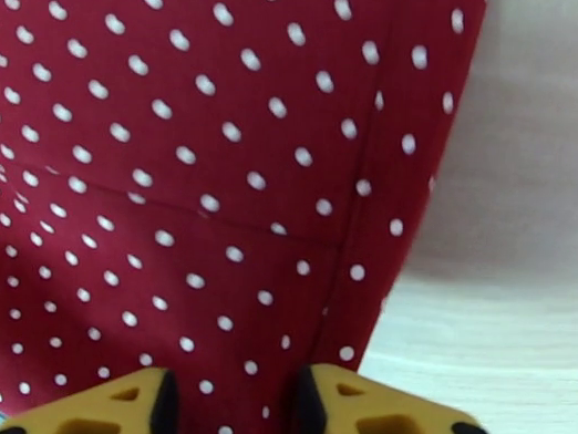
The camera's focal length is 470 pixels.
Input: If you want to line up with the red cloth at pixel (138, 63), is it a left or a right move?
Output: Left
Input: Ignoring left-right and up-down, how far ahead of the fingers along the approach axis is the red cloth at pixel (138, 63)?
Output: Around 6.3 centimeters
